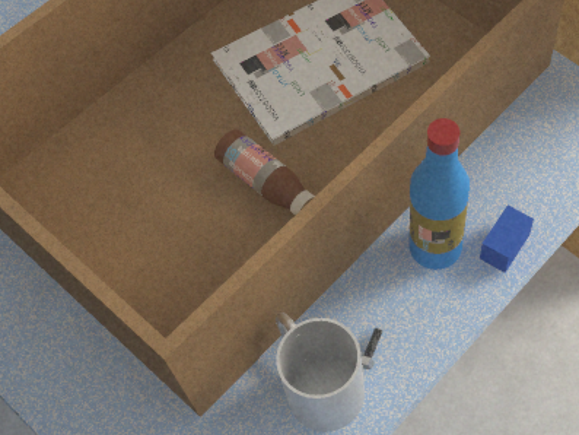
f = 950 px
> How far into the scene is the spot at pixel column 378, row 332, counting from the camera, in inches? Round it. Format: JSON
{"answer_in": 40}
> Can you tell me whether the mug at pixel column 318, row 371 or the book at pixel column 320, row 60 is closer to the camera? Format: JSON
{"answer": "mug"}
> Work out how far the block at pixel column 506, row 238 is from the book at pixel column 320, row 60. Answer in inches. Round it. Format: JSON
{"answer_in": 13}
